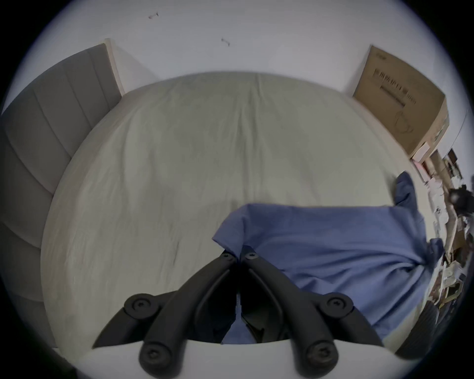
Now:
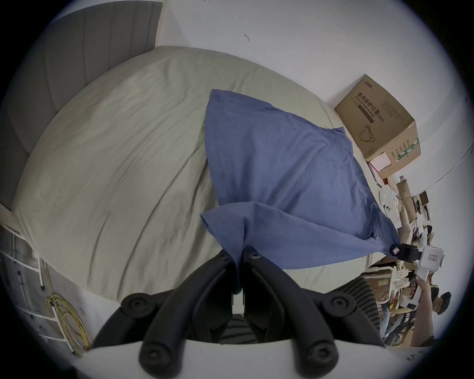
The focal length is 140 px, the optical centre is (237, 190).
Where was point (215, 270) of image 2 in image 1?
on the gripper
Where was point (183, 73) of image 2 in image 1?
[149, 148]
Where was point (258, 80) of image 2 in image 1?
[270, 101]
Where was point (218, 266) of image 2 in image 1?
on the gripper
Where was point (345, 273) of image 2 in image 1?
out of view
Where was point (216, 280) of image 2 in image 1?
on the gripper
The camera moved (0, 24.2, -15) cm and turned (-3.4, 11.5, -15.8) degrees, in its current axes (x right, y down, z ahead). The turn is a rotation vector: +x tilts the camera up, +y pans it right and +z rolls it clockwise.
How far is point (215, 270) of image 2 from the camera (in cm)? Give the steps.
Match in image 1: it moves with the camera, so can't triangulate
Estimated depth ≈ 7.3 cm
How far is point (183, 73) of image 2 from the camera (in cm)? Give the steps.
Match in image 1: (149, 148)
Lens distortion: too large to triangulate
Estimated depth ≈ 33.3 cm
